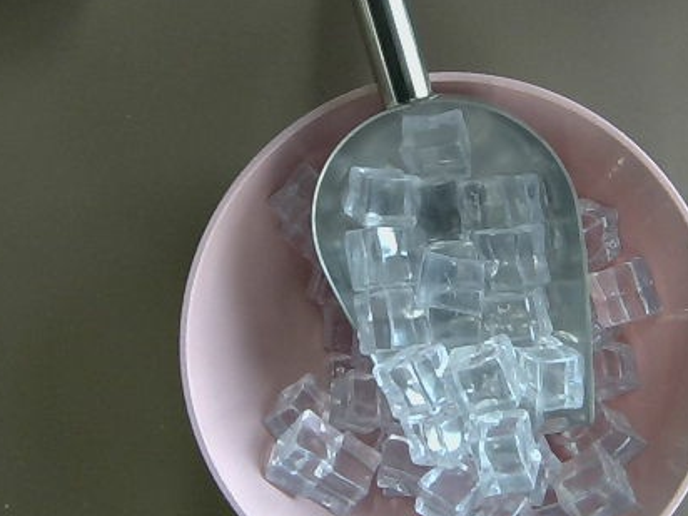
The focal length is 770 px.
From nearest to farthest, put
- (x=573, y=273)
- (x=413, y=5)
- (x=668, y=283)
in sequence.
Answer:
(x=573, y=273) < (x=668, y=283) < (x=413, y=5)

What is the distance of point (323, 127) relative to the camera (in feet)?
0.971

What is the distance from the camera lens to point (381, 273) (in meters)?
0.294

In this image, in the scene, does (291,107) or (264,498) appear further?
(291,107)

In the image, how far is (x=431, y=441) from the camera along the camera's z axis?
29.4cm

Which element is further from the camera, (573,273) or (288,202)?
(288,202)

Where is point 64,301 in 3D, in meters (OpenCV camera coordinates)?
(-0.140, 0.021, 0.402)

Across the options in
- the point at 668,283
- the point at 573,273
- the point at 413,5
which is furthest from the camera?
the point at 413,5

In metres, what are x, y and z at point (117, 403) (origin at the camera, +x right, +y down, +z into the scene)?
(-0.112, 0.072, 0.397)

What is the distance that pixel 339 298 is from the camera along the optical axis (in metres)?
0.296

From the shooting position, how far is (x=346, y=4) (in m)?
0.386

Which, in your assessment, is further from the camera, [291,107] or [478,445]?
[291,107]

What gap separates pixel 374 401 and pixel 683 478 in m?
0.122

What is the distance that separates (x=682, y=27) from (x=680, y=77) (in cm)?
2.5

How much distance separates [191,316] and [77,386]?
137 millimetres

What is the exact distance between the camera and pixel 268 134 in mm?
390

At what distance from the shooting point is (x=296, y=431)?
12.45 inches

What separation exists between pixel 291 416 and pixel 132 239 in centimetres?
13.2

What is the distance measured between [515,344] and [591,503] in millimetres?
69

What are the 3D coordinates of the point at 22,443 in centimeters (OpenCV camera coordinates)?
(-15.9, 9.2, 40.3)

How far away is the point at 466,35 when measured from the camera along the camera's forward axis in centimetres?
37.8

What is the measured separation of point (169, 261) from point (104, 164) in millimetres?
60

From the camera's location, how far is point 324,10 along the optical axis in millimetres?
387
